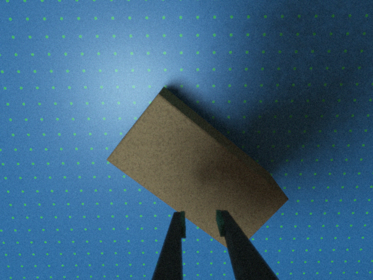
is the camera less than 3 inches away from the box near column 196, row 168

Nope.

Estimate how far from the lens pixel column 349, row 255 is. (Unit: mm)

Around 248 millimetres.

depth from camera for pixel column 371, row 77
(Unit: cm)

Around 20.9 centimetres.

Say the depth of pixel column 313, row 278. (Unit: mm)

Around 254 millimetres.

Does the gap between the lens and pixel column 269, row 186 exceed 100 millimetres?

Yep.

